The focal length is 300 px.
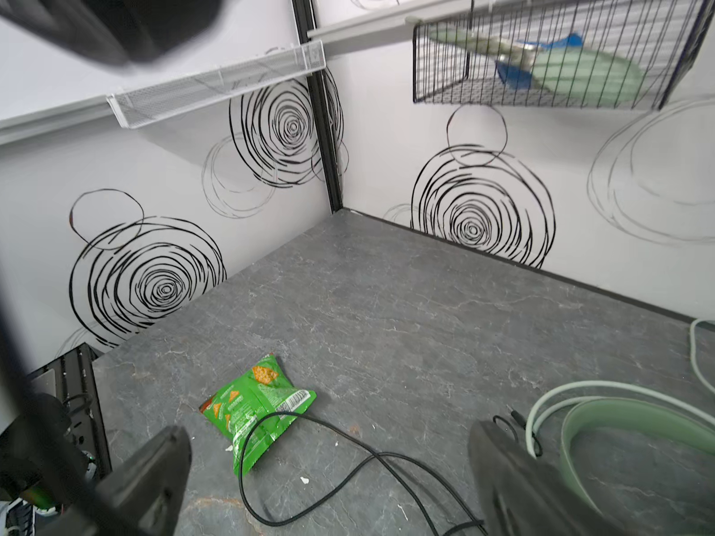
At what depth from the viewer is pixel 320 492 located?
13.69 inches

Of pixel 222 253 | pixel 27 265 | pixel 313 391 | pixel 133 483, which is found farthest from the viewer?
pixel 222 253

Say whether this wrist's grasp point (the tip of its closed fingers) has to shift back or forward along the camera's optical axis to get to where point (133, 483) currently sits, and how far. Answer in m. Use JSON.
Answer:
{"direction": "back", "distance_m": 0.030}

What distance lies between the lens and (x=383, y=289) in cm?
61.2

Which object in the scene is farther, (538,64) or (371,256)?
(371,256)

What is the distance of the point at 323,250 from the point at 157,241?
382 millimetres

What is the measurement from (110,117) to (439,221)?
721mm

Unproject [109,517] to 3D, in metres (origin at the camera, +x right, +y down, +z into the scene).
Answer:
(-0.051, 0.048, 0.057)

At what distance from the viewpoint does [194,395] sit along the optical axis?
46.5cm

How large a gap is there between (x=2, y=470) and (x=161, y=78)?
0.614 meters

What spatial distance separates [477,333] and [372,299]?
0.189 metres

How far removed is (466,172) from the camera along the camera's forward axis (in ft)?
2.166

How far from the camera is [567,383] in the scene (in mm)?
426

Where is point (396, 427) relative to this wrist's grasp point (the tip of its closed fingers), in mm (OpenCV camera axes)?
(59, 145, 305)

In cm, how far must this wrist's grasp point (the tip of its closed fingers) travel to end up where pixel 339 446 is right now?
33.6

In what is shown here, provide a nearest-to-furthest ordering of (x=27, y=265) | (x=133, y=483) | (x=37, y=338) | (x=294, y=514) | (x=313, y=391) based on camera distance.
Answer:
(x=133, y=483)
(x=294, y=514)
(x=313, y=391)
(x=27, y=265)
(x=37, y=338)

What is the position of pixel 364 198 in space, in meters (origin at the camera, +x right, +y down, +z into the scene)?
(0.017, -0.195, 0.907)

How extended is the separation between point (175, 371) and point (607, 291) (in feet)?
2.516

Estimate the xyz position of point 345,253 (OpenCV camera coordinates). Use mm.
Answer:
(-34, -34, 728)

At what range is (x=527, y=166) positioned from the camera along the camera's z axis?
0.577 metres

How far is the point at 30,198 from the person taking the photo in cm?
46.5

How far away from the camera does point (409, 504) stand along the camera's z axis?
0.335 meters

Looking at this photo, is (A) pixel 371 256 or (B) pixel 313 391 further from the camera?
(A) pixel 371 256

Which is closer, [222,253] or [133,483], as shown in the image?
[133,483]

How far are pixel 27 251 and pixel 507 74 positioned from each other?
811 millimetres

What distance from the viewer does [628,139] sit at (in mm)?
470

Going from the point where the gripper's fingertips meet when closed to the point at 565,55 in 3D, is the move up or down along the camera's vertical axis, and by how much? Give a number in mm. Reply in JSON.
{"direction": "up", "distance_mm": 252}
